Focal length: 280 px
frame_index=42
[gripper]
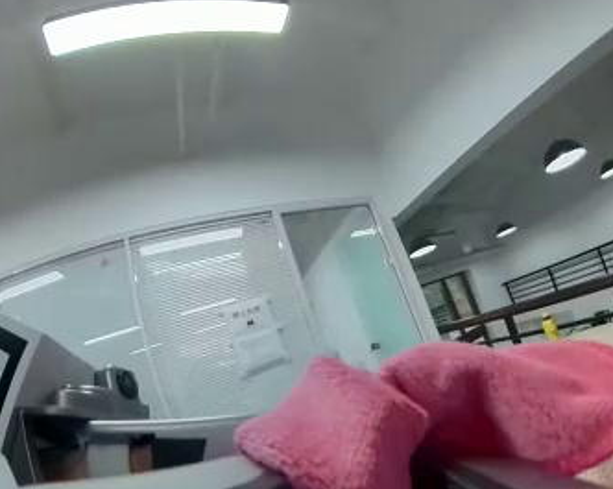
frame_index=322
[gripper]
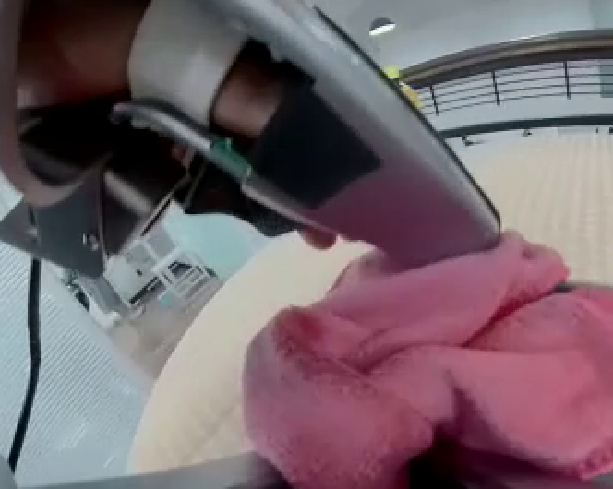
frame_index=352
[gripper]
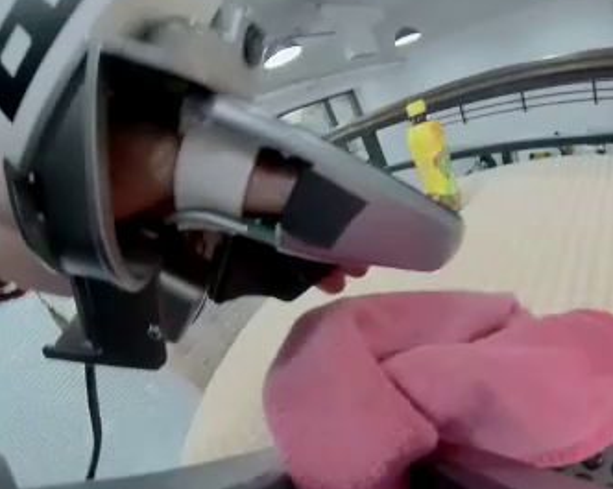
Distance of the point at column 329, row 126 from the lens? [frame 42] 317 centimeters
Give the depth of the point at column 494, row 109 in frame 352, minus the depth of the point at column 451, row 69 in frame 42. 384 centimeters
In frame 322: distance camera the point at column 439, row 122 672 centimeters
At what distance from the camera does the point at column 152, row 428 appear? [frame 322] 30 centimeters
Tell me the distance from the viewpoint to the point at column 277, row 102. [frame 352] 568 centimeters
